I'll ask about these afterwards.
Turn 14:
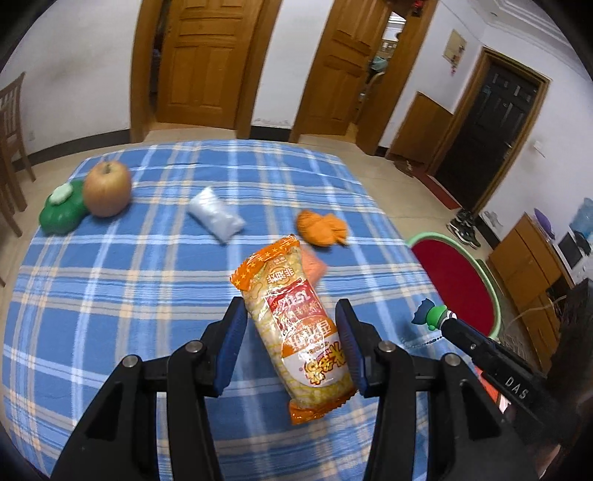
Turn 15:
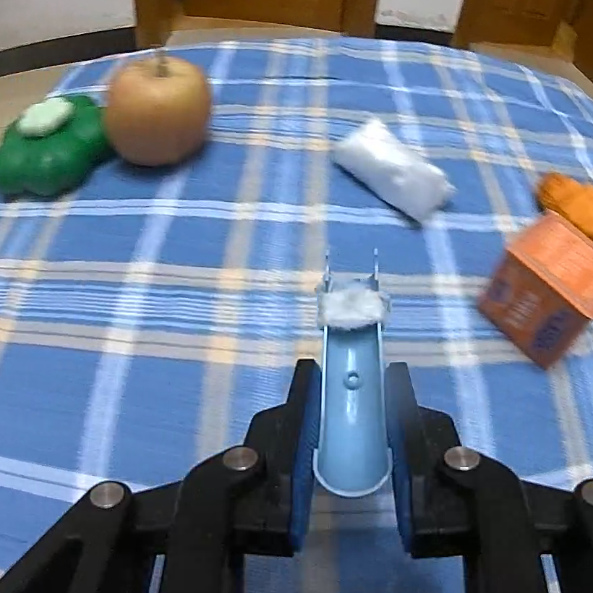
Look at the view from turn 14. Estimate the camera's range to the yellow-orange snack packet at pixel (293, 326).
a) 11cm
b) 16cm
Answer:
a)
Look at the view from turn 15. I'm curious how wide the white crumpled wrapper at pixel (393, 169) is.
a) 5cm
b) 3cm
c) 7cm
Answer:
b)
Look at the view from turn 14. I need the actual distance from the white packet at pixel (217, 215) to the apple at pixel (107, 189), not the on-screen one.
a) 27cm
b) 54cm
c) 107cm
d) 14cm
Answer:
d)
